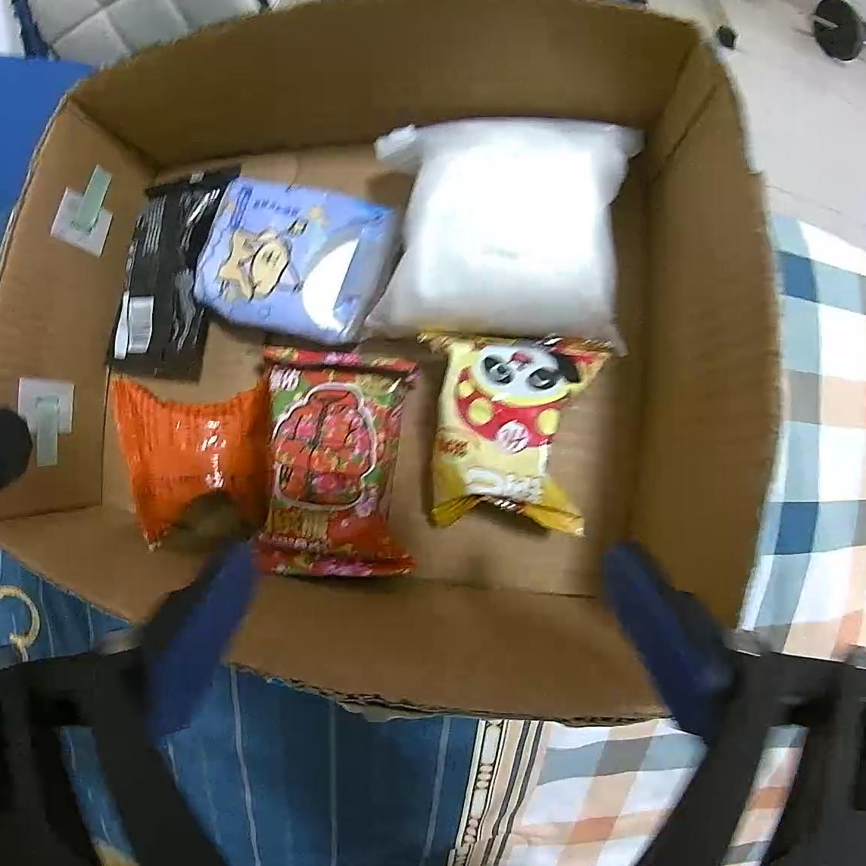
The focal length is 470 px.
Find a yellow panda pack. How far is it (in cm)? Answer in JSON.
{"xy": [506, 394], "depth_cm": 17.8}
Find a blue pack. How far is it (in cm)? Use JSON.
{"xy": [291, 260], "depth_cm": 20.6}
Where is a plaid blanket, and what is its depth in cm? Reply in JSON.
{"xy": [561, 803], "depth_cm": 20.7}
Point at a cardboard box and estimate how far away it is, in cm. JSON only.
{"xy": [502, 622], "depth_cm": 17.5}
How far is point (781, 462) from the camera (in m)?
0.198
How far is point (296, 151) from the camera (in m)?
0.240
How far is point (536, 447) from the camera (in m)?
0.172
